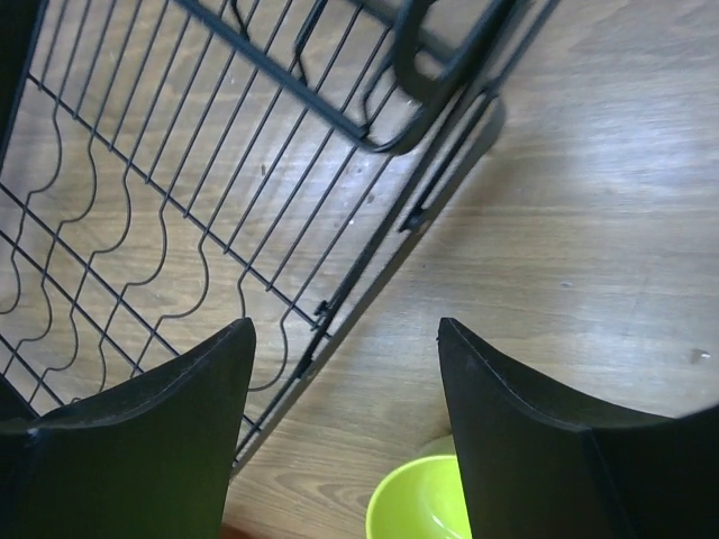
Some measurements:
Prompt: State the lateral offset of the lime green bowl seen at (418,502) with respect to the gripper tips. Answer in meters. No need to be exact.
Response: right: 0.04

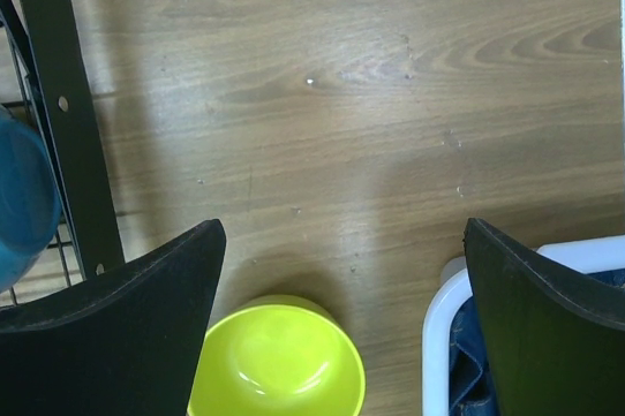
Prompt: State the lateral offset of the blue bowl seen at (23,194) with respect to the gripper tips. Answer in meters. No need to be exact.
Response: left: 0.17

